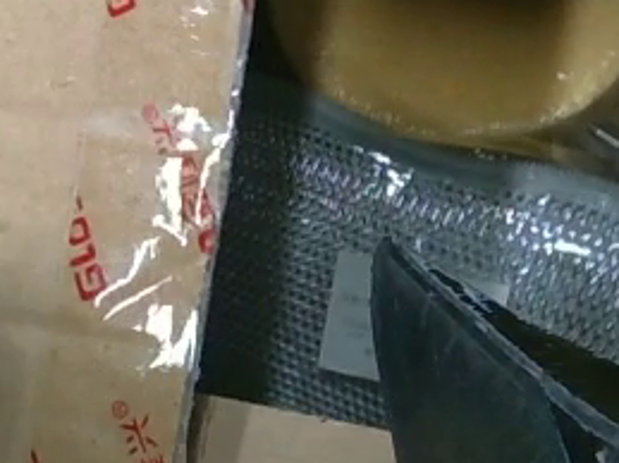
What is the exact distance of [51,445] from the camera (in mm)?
139

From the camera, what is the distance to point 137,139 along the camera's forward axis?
14.0cm

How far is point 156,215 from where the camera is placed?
138 mm

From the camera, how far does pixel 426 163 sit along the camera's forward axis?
0.246 metres

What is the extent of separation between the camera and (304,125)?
9.93 inches

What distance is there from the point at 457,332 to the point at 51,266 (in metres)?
0.063

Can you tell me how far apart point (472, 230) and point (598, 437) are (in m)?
0.160

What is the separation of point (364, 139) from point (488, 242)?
4.1cm

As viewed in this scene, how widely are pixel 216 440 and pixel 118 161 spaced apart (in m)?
0.044

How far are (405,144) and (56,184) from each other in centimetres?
12.4

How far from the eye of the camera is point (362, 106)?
0.254 metres

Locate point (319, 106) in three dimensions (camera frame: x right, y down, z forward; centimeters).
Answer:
(0.2, -3.4, 25.3)

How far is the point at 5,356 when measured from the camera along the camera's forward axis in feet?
0.466

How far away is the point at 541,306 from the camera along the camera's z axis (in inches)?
9.22

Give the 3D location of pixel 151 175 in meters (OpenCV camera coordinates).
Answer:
(-0.024, -0.008, 0.139)

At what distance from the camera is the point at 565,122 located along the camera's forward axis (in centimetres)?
24.7

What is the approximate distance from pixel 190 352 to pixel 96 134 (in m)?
0.036

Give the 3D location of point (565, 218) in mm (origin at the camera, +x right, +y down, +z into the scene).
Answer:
(60, -4, 237)
